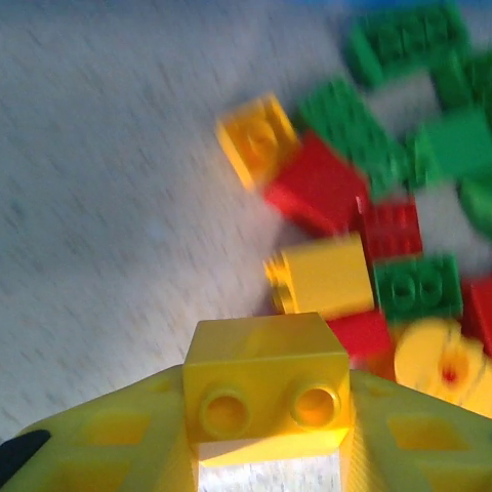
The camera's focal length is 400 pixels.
In terms of the image's left and right, which way does the green brick at pixel (391, 43) go to reach the yellow brick at pixel (265, 378)?
=> Left.
So the gripper opens to 2.1 cm. Is the yellow brick at pixel (265, 378) too wide for it? Answer yes or no.
=> Yes.
The yellow brick at pixel (265, 378) is the goal; which way does the green brick at pixel (391, 43) move relative to the camera: farther or closer?
=> Closer.
